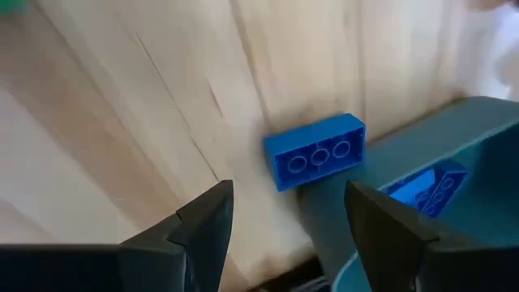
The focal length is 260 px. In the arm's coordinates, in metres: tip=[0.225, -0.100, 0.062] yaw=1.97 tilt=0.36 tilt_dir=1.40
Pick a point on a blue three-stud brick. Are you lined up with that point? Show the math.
Blue three-stud brick: at (315, 152)
Spot straight below the gripper: (246, 121)
Offset right in the picture ≈ 0.038 m
Offset up in the picture ≈ -0.016 m
Picture right, in the arm's axes = (cos(yaw), sin(yaw)) = (cos(1.97), sin(1.97)) = (-0.389, 0.921)
Picture up, in the arm's axes = (-sin(yaw), cos(yaw)) = (-0.921, -0.389)
Move = offset right · picture right + offset up · picture up = 0.038 · (-0.389, 0.921) + (-0.016) · (-0.921, -0.389) = (0.000, 0.041) m
Goal = tip + move = (0.225, -0.100) + (0.000, 0.041) = (0.225, -0.059) m
Length of the move = √(0.000² + 0.041²) = 0.041 m
Lined up (within 0.02 m)? 0.041 ≥ 0.02, so no
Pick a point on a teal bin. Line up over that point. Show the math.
Teal bin: at (439, 139)
Spot straight below the gripper: (246, 121)
Offset right in the picture ≈ 0.124 m
Offset up in the picture ≈ -0.014 m
Picture right, in the arm's axes = (cos(yaw), sin(yaw)) = (cos(1.97), sin(1.97)) = (-0.389, 0.921)
Picture up, in the arm's axes = (-sin(yaw), cos(yaw)) = (-0.921, -0.389)
Move = offset right · picture right + offset up · picture up = 0.124 · (-0.389, 0.921) + (-0.014) · (-0.921, -0.389) = (-0.035, 0.120) m
Goal = tip + move = (0.225, -0.100) + (-0.035, 0.120) = (0.190, 0.020) m
Length of the move = √((-0.035)² + 0.120²) = 0.125 m
Lined up already (within 0.02 m)? 0.125 ≥ 0.02, so no
